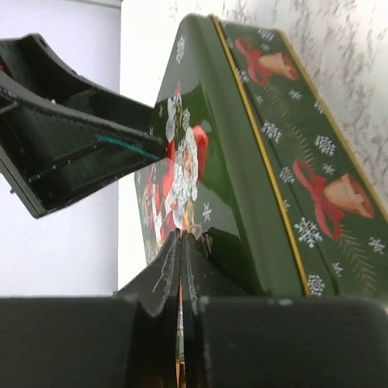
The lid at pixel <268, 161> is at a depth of 12.6 centimeters.
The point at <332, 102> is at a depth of 15.8 centimeters.
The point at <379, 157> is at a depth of 13.6 centimeters.
